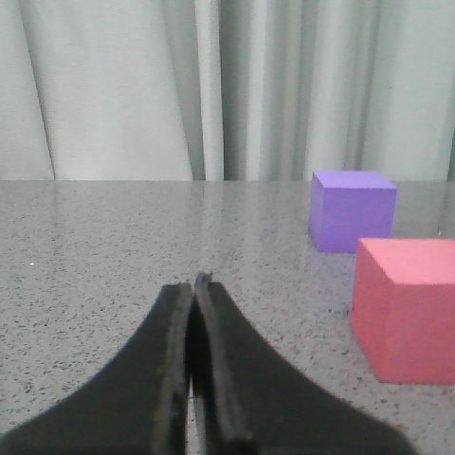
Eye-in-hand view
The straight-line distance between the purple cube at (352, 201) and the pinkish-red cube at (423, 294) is 173 millimeters.
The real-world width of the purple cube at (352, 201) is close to 72 millimeters.
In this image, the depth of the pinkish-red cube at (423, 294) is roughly 238 millimeters.
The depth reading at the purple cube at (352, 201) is 402 millimeters.
